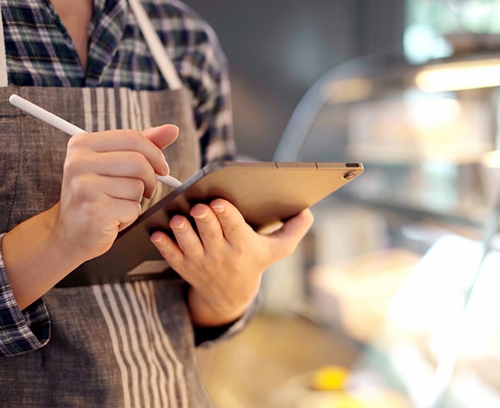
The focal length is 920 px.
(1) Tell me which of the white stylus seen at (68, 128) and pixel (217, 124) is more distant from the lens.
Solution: pixel (217, 124)
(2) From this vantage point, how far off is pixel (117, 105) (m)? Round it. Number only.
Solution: 0.89
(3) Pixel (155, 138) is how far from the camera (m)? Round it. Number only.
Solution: 0.73
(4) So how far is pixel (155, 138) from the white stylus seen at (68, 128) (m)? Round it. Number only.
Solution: 0.08
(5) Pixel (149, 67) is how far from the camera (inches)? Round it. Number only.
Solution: 37
